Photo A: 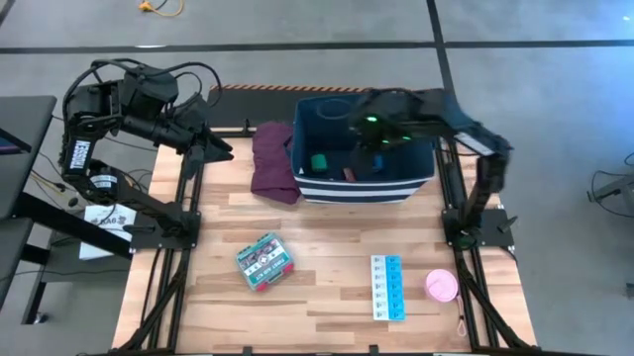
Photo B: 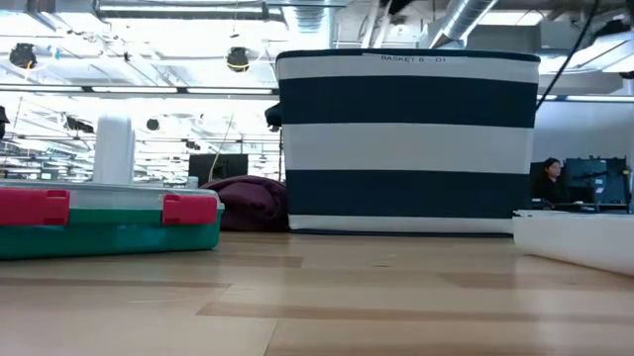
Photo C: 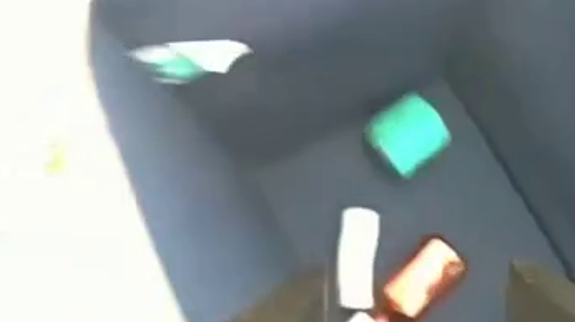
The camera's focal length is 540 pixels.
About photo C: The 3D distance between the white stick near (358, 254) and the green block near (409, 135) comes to 0.11 m.
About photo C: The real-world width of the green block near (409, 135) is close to 0.06 m.
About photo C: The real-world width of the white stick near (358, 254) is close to 0.03 m.
